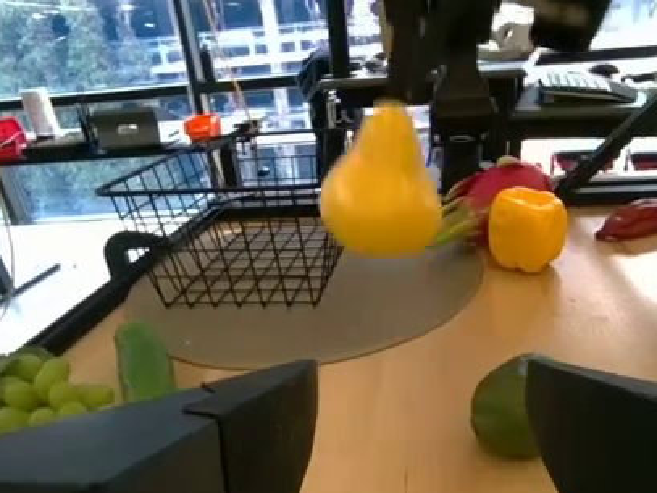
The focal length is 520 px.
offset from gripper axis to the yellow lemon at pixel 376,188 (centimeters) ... left 1.1 / up 0.9
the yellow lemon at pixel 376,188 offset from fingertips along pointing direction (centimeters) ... 22.0
